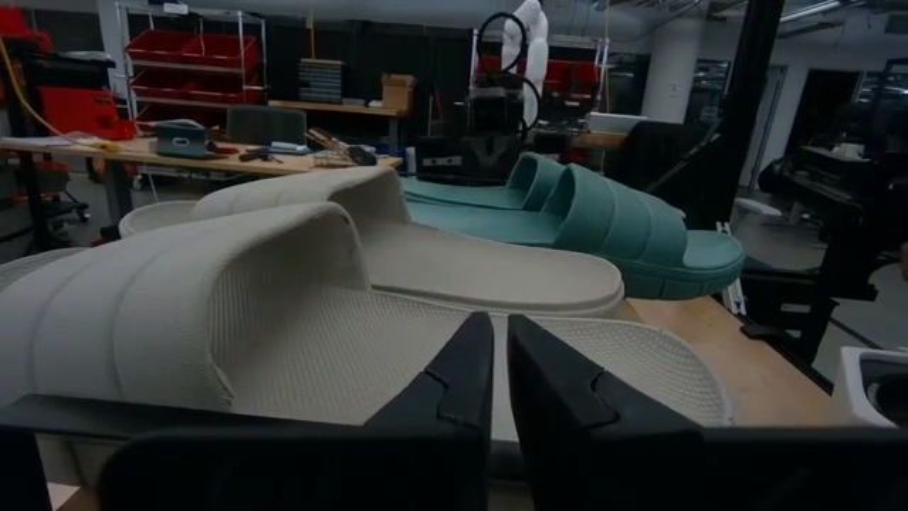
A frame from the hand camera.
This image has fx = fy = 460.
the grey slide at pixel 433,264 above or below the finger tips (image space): Above.
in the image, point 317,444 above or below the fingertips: Below.
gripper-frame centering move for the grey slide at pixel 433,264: 1 in to the left and 1 in down.
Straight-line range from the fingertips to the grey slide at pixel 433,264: 5 in.
